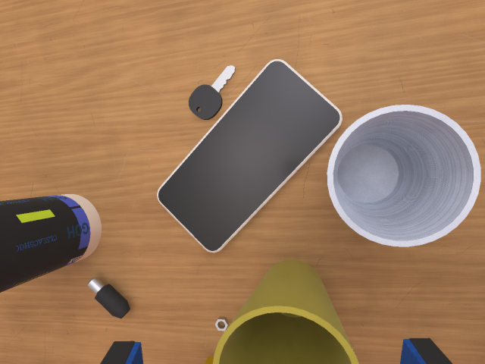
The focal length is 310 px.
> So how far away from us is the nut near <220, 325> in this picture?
0.258 metres
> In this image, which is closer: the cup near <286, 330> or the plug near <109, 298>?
the cup
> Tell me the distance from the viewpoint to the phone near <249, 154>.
0.240 metres
